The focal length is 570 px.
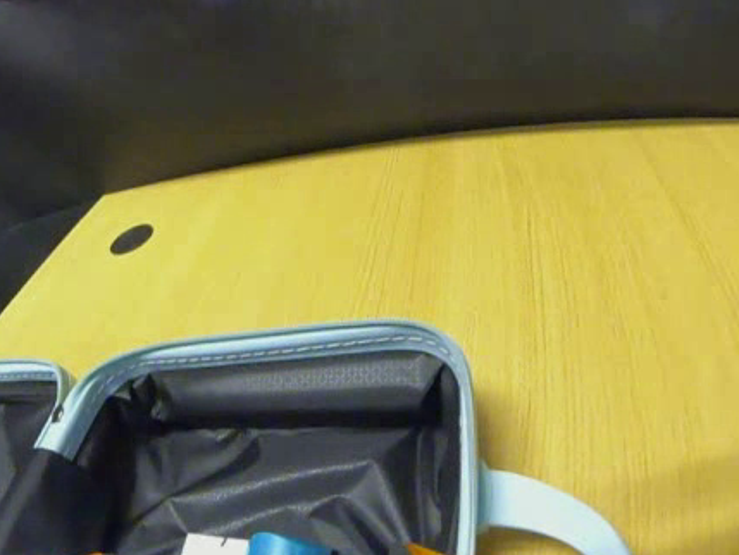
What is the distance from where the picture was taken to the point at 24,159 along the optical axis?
1.967ft

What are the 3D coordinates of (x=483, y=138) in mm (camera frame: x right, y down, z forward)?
(133, -176, 597)

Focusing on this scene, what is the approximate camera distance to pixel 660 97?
51.0cm

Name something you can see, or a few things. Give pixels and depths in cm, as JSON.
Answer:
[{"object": "black cloth wall", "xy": [347, 21], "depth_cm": 48.4}]

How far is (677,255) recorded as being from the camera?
394 mm

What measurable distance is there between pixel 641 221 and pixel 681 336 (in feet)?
0.466

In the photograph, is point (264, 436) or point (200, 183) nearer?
point (264, 436)

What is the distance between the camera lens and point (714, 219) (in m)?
0.419

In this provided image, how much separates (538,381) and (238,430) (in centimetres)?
19.1

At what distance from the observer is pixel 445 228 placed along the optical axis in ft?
1.569

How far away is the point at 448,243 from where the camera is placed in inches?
18.13

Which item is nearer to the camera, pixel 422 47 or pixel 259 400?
pixel 259 400

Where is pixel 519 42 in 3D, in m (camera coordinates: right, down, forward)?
(0.159, -0.262, 0.489)

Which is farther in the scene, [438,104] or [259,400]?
[438,104]

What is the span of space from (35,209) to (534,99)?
650mm

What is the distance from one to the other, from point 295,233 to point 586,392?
0.312m

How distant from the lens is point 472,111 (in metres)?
0.555

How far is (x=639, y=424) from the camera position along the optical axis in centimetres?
29.1
